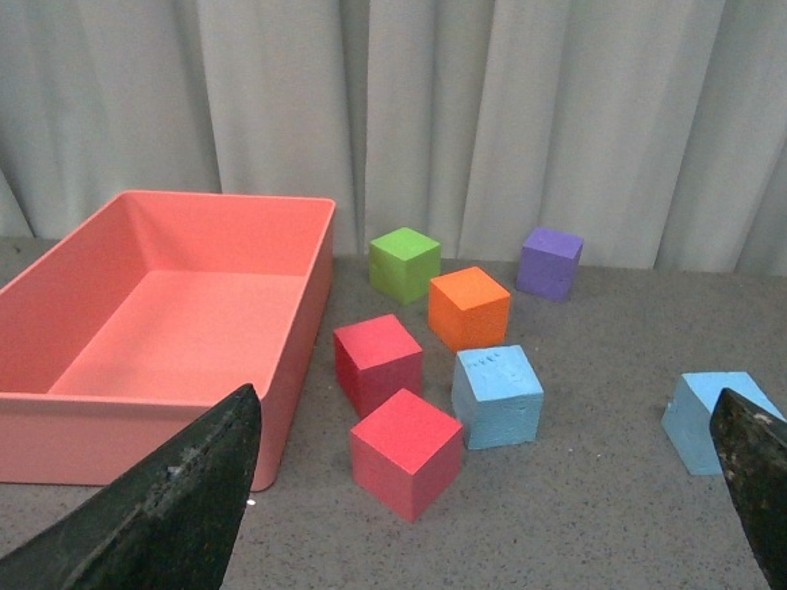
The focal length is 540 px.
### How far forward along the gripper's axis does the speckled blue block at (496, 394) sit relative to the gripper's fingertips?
approx. 25.5 cm

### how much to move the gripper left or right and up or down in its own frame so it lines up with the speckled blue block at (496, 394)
4.1 cm right / 20.6 cm down

